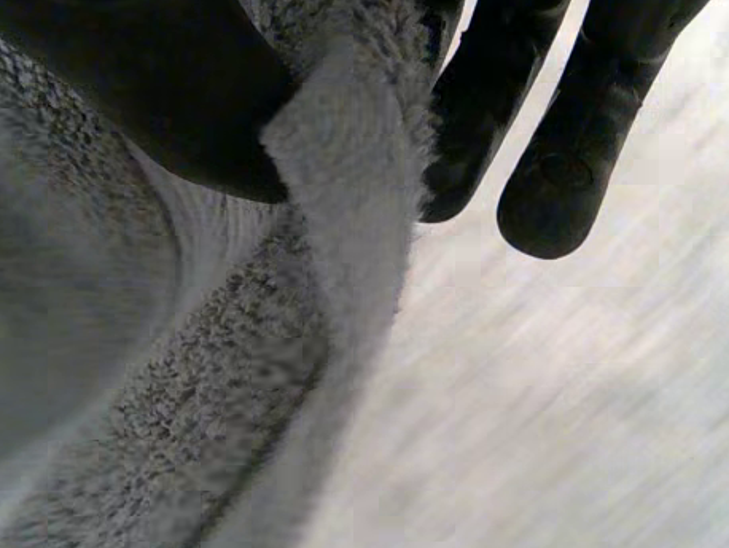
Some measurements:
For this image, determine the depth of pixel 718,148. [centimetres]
59.9cm
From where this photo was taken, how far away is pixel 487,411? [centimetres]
53.1cm
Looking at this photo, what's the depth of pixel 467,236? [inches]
24.1in
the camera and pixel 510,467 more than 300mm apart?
yes
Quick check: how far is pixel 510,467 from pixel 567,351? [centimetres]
11.1cm
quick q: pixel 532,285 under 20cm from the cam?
no
